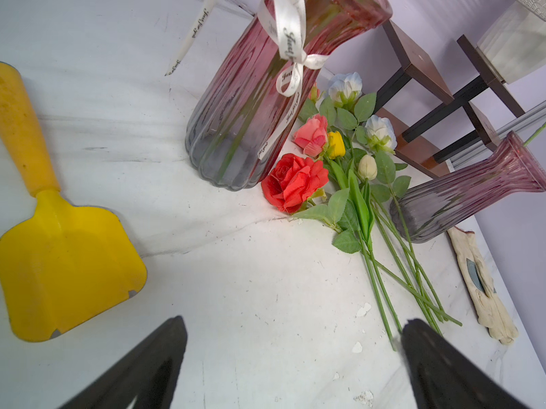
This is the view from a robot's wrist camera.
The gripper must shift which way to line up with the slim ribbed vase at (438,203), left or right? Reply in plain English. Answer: With respect to the fingers, the slim ribbed vase at (438,203) is located on the right.
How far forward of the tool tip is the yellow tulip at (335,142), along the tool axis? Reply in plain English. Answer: Looking down the gripper's axis, the fingertips are behind the yellow tulip at (335,142) by 0.330 m.
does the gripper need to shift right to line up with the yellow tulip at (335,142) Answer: Yes
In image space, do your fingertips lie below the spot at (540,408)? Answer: No.
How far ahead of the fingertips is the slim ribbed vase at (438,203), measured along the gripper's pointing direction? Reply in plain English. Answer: The forward distance from the fingertips along the tool axis to the slim ribbed vase at (438,203) is 0.293 m.
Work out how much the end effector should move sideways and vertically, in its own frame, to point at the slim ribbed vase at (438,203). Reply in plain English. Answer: To line the gripper up with the slim ribbed vase at (438,203) in its own frame, it should move 0.245 m right and 0.095 m down.
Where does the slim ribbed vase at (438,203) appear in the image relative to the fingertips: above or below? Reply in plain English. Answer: In the image, the slim ribbed vase at (438,203) is above the fingertips.
